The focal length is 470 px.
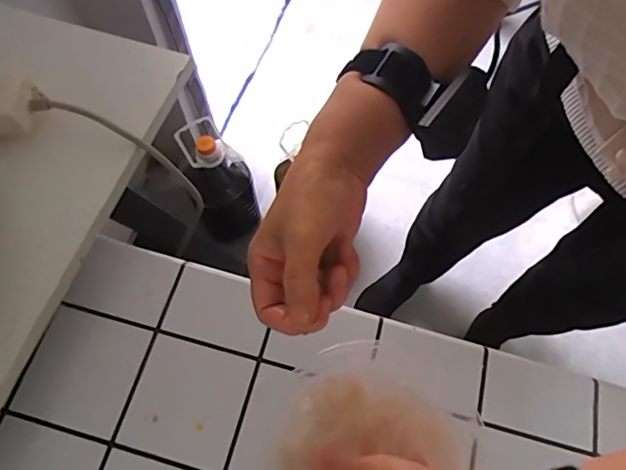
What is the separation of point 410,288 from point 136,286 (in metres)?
0.73

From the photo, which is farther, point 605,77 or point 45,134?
point 45,134

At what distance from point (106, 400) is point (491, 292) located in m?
0.91

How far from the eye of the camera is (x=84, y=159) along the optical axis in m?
0.45

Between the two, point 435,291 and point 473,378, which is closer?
point 473,378

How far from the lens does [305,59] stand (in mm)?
1284

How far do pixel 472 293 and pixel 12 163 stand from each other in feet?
3.04

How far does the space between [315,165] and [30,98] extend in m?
0.28

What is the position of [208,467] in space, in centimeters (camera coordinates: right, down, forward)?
(-8.6, 19.1, 38.8)

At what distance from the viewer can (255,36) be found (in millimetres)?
1141

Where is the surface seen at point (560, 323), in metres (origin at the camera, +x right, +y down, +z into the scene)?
(0.438, 0.157, 0.838)

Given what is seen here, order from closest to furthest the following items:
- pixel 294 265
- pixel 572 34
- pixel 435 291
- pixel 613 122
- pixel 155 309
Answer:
1. pixel 572 34
2. pixel 294 265
3. pixel 613 122
4. pixel 155 309
5. pixel 435 291

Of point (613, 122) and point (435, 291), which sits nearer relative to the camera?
point (613, 122)

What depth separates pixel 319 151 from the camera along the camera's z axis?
314mm

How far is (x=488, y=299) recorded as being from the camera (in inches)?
42.42

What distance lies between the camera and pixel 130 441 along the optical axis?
393 mm

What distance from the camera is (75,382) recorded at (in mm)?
442

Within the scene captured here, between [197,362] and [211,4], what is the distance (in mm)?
820

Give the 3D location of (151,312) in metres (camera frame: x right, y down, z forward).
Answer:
(-0.156, 0.075, 0.457)

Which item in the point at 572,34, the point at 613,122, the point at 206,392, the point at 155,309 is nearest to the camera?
the point at 572,34

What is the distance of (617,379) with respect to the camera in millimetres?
1074

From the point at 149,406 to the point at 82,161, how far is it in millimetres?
236

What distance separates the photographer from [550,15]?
0.25 meters
